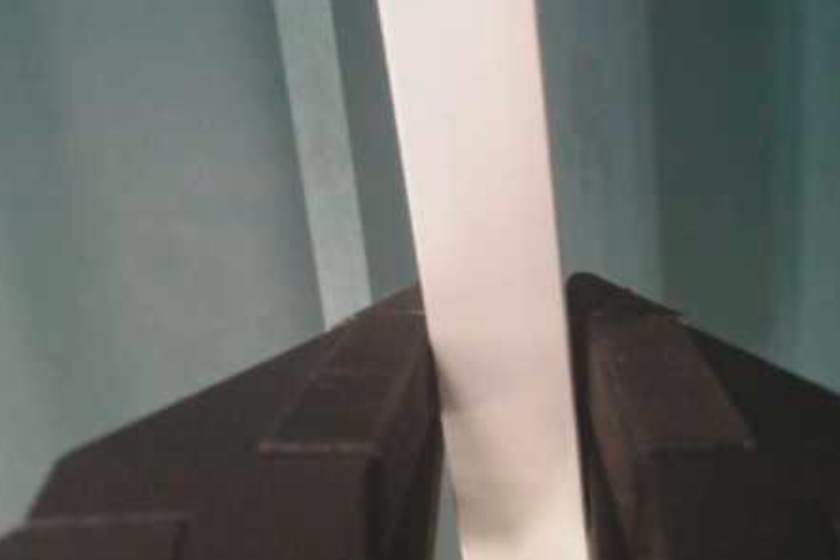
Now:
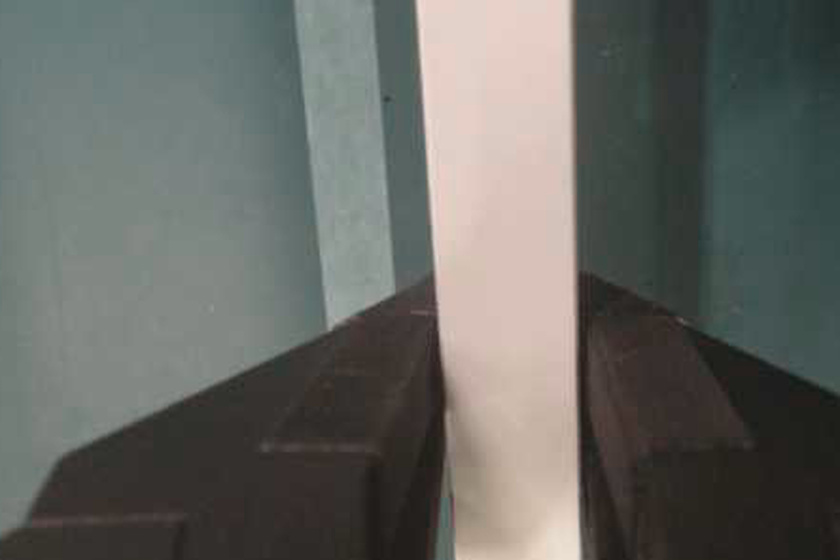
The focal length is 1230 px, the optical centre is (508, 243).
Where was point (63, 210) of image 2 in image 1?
[86, 47]
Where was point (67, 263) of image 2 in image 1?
[90, 90]
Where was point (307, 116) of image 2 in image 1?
out of view
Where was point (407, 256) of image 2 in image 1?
[351, 72]
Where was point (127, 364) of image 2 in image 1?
[140, 170]
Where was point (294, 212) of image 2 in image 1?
[262, 40]
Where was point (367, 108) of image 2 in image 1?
out of view
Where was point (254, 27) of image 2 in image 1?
out of view
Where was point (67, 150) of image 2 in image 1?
out of view
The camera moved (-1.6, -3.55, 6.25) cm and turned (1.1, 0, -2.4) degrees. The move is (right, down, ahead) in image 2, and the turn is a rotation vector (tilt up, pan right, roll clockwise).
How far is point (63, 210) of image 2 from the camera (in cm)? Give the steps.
Same point in image 1: (86, 47)
Lens distortion: small
With the camera's turn undone = (86, 47) rotated by (-1.1, 0, 2.4) degrees = (95, 54)
Disparity in y = 54 − 210 = -156 px
Pixels from centre = 54 − 243 = -189 px
Depth = (focal length × move down − pixels from centre × move ahead) ÷ disparity = (1230 × (-3.55) − (-189) × 6.25) ÷ (-156) = (-4366.5 − (-1181.25)) ÷ (-156) = -3185.25 ÷ (-156) = 20.4 cm
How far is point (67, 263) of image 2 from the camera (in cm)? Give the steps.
Same point in image 1: (90, 90)
Lens distortion: small
With the camera's turn undone = (90, 90) rotated by (-1.1, 0, 2.4) degrees = (97, 97)
Disparity in y = 97 − 263 = -166 px
Pixels from centre = 97 − 243 = -146 px
Depth = (focal length × move down − pixels from centre × move ahead) ÷ disparity = (1230 × (-3.55) − (-146) × 6.25) ÷ (-166) = (-4366.5 − (-912.5)) ÷ (-166) = -3454 ÷ (-166) = 20.8 cm
